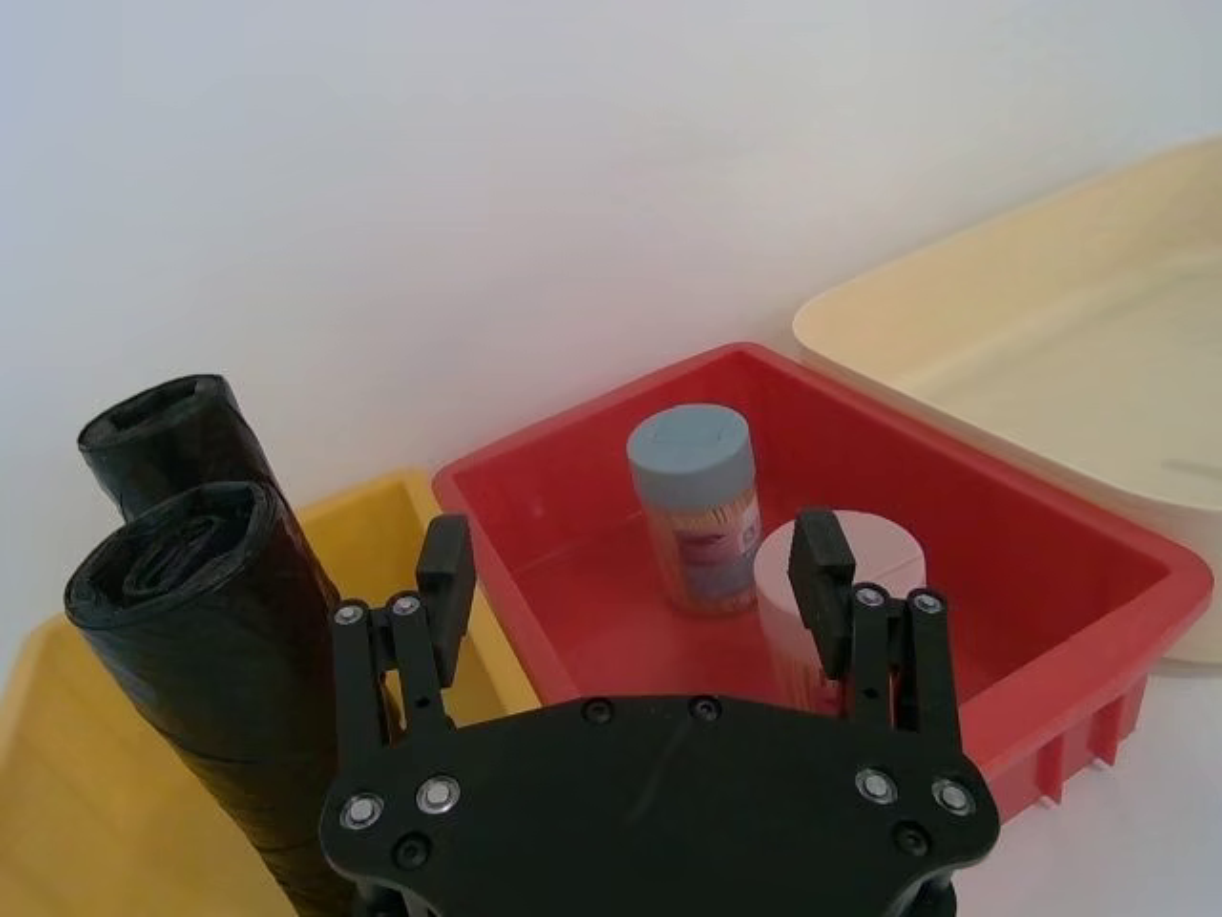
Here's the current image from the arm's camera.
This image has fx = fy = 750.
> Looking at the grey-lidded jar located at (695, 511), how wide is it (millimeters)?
46 millimeters
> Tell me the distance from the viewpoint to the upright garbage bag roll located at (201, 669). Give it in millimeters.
151 millimeters
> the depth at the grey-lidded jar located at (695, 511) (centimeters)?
29.6 centimeters
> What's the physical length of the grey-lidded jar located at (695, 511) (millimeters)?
90 millimeters
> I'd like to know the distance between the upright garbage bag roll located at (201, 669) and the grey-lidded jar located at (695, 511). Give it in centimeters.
18.7 centimeters
